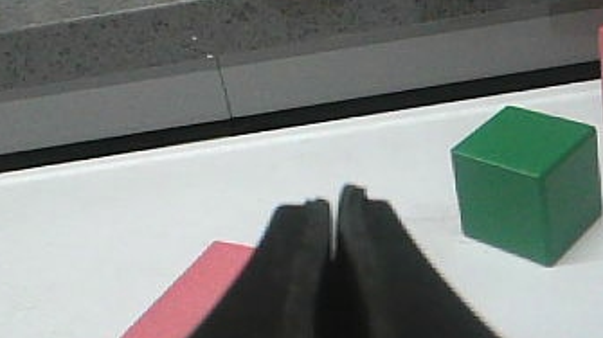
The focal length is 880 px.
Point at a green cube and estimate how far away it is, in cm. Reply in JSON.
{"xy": [528, 177], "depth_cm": 38.6}
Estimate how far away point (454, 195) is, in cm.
46.7
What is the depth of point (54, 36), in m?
0.542
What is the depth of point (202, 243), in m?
0.469
